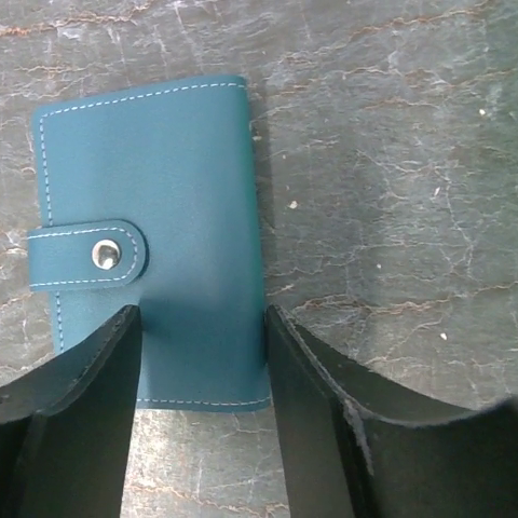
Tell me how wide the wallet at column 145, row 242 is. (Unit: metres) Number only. 0.076
